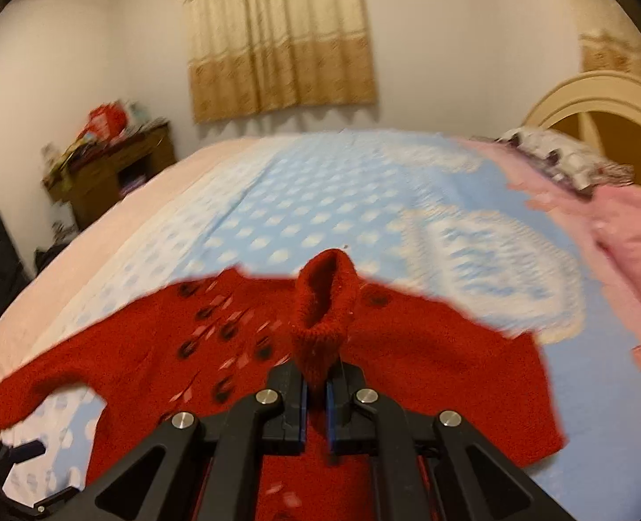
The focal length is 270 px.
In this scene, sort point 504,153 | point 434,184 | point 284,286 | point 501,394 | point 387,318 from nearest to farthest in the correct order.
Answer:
1. point 501,394
2. point 387,318
3. point 284,286
4. point 434,184
5. point 504,153

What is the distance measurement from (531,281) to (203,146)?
101.86 inches

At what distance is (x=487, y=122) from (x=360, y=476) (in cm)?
242.3

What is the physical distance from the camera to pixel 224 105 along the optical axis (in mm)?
1900

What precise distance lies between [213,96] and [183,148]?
0.640 metres

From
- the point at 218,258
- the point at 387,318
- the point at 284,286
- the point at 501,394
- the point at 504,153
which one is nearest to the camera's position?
the point at 501,394

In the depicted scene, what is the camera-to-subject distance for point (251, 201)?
60.7 cm

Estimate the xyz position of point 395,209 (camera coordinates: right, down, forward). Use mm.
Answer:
(145, -100, 506)

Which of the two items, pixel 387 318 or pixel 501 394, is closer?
pixel 501 394

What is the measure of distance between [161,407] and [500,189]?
812 mm

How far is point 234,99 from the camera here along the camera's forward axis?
6.121 feet

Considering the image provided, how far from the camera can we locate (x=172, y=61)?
66.38 inches

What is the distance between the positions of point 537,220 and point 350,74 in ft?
5.911

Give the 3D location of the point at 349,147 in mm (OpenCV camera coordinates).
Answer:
(107, -416, 937)

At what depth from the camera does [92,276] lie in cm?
42.4

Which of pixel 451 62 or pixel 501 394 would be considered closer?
pixel 501 394

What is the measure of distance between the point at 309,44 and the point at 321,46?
91mm

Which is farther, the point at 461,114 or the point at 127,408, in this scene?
the point at 461,114

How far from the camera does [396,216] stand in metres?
0.485

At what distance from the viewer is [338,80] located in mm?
1717

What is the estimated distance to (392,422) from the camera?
0.194ft

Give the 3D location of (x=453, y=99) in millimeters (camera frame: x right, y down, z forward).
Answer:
(1047, -1278, 1672)

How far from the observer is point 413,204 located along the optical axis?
0.521 m
